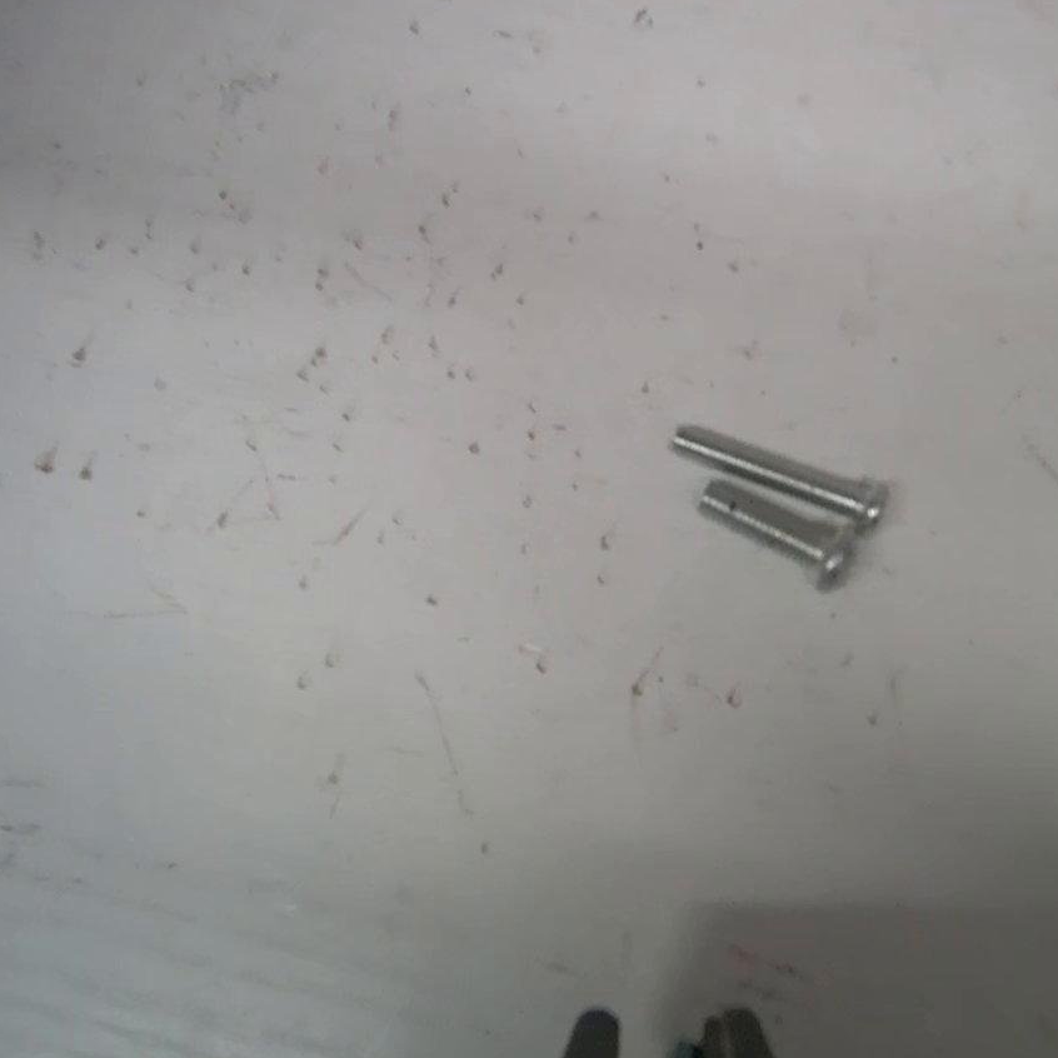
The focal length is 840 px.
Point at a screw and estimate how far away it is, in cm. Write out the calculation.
Pixel: (858, 498)
Opposite edges: (673, 445), (883, 508)
Size in the image = √((883 − 673)² + (508 − 445)²) = 219 px
Actual size ≈ 3.2 cm
Depth = focal length × actual size / size in the image = 840 × 3.2 / 219 = 12.3 cm
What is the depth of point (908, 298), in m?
0.13
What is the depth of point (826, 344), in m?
0.13
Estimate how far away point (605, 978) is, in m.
0.11
